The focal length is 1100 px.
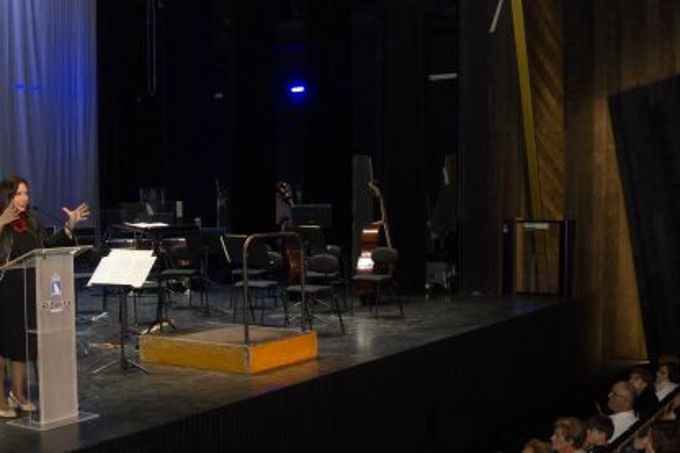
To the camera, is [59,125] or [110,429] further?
[59,125]

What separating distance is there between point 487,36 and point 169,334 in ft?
19.4

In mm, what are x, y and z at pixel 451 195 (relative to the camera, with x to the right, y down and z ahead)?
(1661, -454, 16588)

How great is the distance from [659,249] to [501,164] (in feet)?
6.60

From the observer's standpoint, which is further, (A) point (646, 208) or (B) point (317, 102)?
(B) point (317, 102)

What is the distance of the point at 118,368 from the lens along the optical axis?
7.40 meters

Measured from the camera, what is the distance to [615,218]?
45.1ft

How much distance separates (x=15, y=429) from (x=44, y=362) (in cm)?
40

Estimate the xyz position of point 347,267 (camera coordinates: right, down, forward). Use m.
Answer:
(0.09, 0.53, 14.10)

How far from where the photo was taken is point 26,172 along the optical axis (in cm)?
1417

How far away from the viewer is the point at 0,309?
18.8 feet

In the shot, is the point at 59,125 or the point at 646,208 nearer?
the point at 646,208

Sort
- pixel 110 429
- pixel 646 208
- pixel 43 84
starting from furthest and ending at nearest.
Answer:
pixel 43 84 > pixel 646 208 > pixel 110 429

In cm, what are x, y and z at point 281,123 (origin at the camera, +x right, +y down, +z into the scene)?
(-125, -219, 2370)

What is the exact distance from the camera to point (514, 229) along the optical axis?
12.7 meters

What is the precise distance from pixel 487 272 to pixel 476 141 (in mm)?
1476

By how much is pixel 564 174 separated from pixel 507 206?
4.50 ft

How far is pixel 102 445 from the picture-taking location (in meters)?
5.12

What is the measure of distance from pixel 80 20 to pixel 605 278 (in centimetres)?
786

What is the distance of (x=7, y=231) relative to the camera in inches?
229

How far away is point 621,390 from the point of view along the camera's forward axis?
7252 millimetres

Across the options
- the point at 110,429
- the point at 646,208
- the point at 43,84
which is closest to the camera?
the point at 110,429

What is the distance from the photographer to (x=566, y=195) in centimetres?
1386
